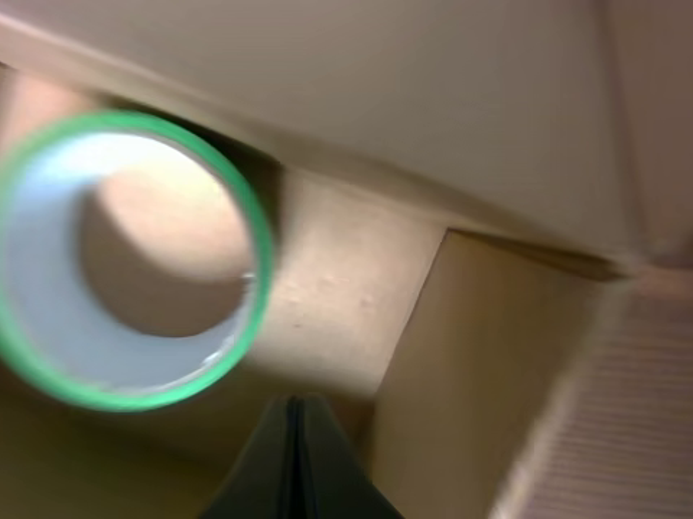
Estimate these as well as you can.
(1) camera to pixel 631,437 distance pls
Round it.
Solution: about 21 cm
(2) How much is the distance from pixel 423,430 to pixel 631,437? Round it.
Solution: about 12 cm
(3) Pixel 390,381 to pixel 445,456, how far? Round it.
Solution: about 5 cm
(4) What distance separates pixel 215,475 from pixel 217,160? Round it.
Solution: about 13 cm
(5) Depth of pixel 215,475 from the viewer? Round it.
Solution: about 19 cm
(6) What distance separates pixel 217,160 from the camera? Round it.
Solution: about 14 cm
